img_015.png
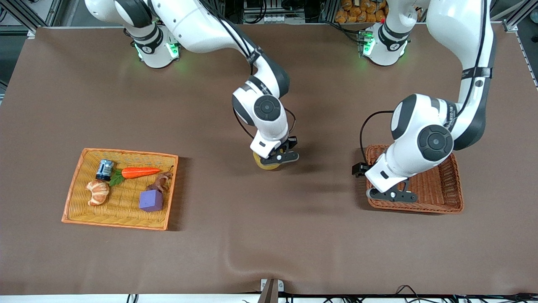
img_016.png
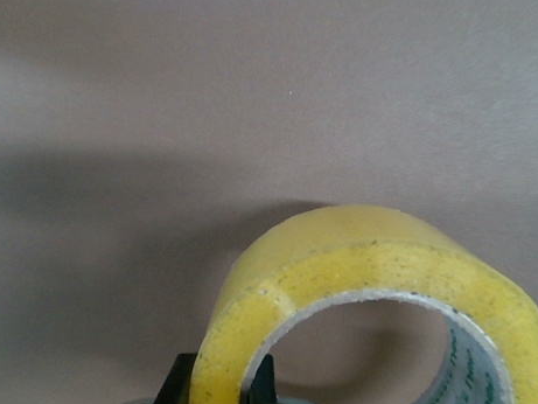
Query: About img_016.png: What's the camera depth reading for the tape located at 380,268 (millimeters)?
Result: 124 mm
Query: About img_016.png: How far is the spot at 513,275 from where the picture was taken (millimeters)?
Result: 199 mm
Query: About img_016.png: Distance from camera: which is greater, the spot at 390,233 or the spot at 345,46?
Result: the spot at 345,46
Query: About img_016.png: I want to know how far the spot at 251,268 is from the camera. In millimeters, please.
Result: 145 mm
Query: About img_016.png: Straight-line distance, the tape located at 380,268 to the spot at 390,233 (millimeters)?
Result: 13 mm
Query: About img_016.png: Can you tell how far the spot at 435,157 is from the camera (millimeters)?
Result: 200 mm
